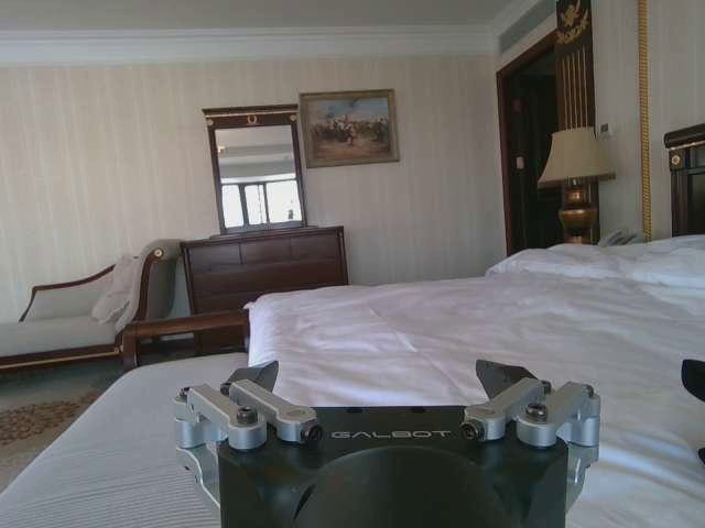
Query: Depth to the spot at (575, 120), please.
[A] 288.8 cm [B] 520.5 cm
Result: A
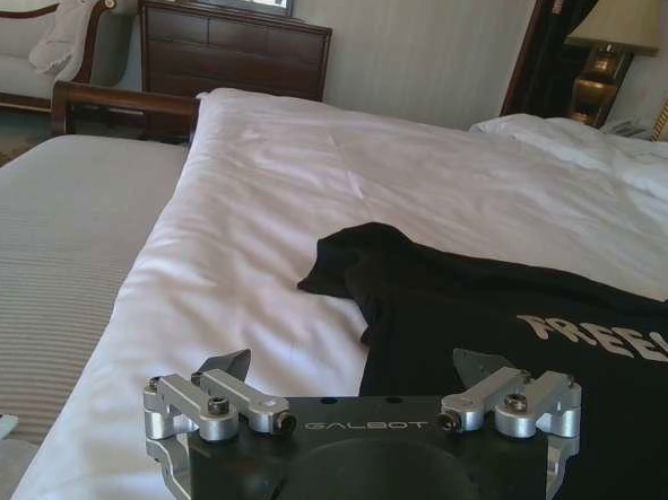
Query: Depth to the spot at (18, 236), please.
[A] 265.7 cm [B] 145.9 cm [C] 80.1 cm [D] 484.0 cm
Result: C
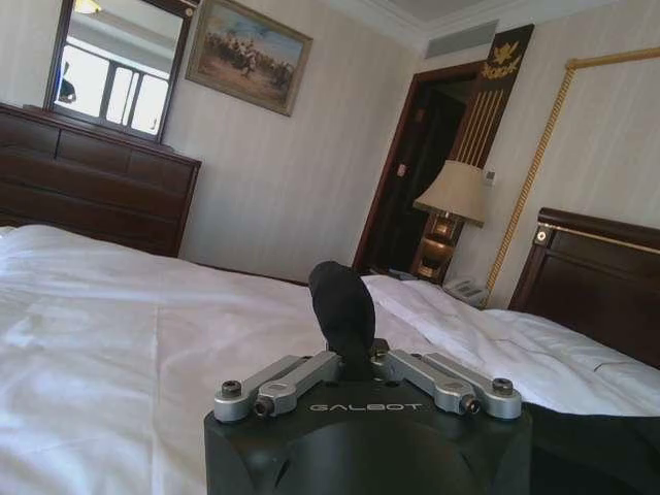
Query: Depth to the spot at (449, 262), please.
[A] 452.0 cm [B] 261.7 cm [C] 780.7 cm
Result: B
